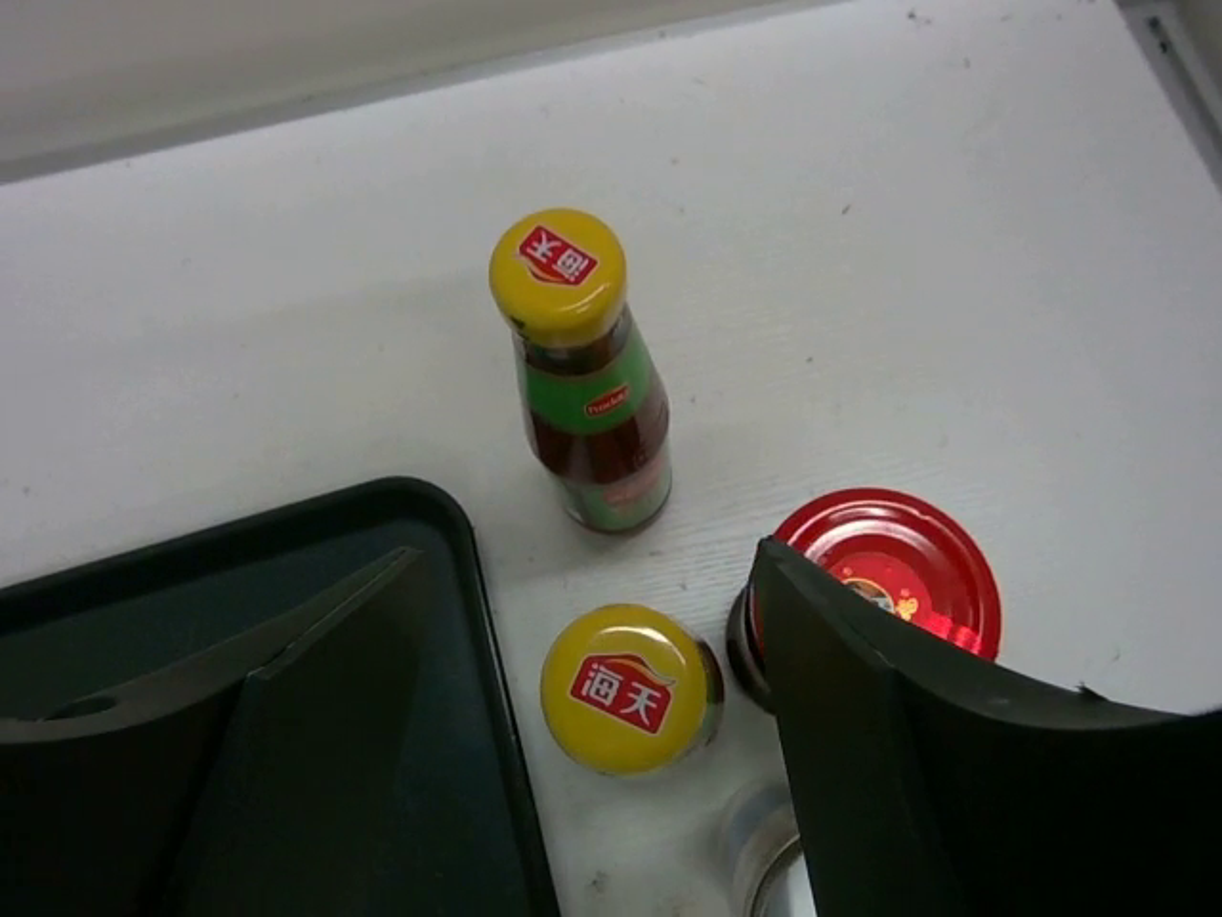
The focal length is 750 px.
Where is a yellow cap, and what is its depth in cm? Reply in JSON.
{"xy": [558, 272], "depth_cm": 17.6}
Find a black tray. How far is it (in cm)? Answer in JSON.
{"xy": [83, 629], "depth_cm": 35.3}
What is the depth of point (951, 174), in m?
0.398
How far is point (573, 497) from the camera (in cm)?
29.2
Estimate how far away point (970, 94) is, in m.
0.413
